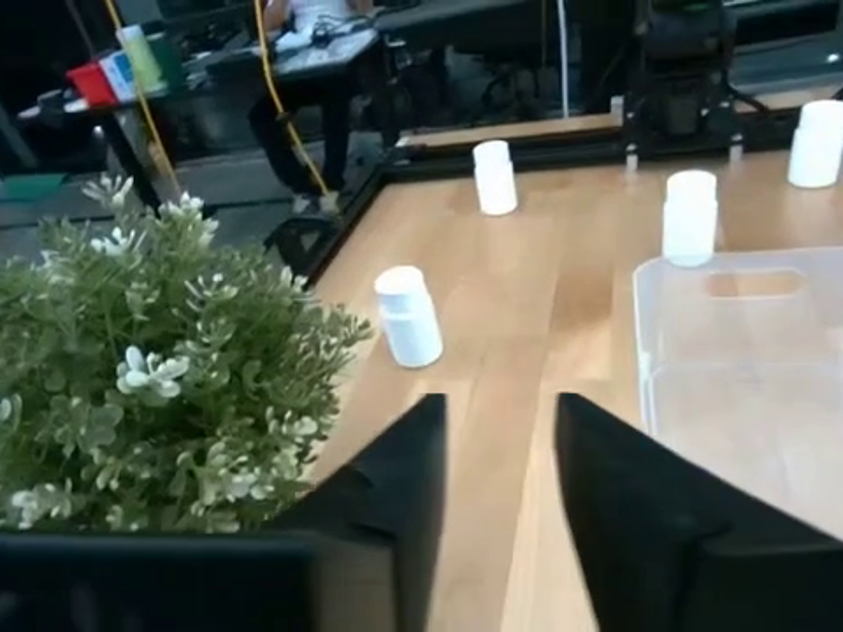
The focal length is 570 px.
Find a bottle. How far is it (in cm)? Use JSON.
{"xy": [824, 114], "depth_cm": 51.4}
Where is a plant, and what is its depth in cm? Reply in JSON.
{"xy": [109, 387], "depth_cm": 19.7}
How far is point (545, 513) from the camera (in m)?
0.323
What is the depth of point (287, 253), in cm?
65.1
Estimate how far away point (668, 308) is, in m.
0.369
